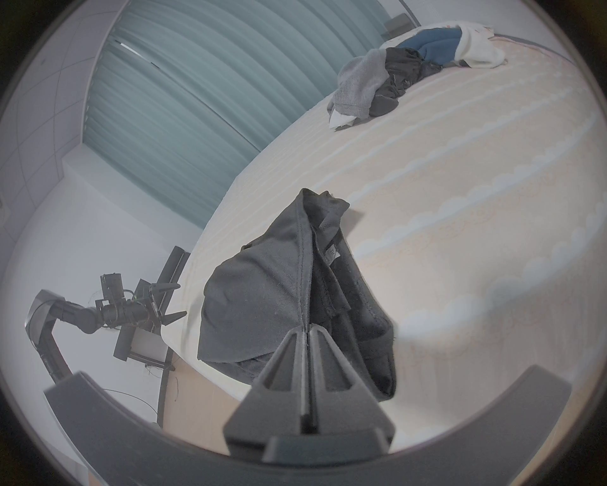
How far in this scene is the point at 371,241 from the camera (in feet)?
0.480

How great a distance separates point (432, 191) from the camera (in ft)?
0.407

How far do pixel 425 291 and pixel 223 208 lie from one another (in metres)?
1.062

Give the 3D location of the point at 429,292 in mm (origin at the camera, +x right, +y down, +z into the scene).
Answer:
(86, 33, 91)

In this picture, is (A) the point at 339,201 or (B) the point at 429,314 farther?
(A) the point at 339,201

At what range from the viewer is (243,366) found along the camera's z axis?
0.152 meters

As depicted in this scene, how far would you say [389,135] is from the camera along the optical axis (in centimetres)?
20.7

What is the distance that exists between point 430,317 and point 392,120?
308mm

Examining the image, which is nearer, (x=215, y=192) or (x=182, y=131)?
(x=182, y=131)

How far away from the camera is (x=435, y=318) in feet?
0.265

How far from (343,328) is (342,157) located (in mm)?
268

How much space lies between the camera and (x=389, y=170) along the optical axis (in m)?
0.175

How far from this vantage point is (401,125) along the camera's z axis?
20.0 centimetres

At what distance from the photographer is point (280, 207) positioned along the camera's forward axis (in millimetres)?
327

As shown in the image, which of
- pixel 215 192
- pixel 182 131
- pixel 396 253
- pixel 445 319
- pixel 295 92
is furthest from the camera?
pixel 215 192

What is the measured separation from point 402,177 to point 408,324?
147mm

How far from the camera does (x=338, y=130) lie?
353 millimetres

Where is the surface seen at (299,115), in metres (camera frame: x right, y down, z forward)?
(-0.031, -1.109, 1.202)

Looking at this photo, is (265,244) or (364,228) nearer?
(364,228)

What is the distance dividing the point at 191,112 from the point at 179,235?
5.337 feet

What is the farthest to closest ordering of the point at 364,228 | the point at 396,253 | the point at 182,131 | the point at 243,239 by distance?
1. the point at 182,131
2. the point at 243,239
3. the point at 364,228
4. the point at 396,253

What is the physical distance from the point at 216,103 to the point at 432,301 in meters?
1.853

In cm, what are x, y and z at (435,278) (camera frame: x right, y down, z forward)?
(9.1, 2.5, 9.2)
